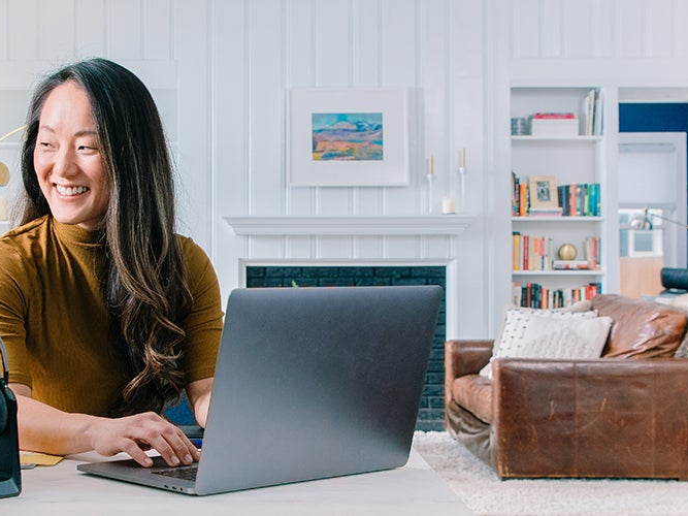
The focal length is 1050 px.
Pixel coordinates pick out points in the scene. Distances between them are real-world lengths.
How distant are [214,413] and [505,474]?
344cm

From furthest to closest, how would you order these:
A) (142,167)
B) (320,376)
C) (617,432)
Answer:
(617,432)
(142,167)
(320,376)

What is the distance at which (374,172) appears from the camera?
6.24 metres

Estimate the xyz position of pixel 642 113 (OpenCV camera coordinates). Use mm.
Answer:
(2163, -1070, 8216)

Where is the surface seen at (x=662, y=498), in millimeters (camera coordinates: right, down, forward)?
(1129, 868, 4021)

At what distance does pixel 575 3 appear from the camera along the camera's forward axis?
6.43 m

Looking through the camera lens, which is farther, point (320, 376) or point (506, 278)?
point (506, 278)

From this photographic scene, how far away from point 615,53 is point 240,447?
19.1 ft

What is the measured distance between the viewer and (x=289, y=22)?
6220 millimetres

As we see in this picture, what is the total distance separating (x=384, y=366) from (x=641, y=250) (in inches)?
291

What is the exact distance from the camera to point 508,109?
20.8 feet

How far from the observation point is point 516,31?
251 inches

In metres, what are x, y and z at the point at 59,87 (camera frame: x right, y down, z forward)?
(-0.46, -0.28, 1.68)

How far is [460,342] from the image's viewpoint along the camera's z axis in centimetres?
531

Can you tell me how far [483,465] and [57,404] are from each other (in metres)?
3.29

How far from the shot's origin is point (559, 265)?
6.45m

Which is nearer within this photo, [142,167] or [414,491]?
[414,491]

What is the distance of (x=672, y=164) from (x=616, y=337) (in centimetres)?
356

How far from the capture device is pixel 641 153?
8.17m

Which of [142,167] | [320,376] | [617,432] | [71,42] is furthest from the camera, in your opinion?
[71,42]

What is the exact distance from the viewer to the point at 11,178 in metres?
6.11

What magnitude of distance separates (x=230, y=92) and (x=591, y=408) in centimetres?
291

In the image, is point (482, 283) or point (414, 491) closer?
point (414, 491)
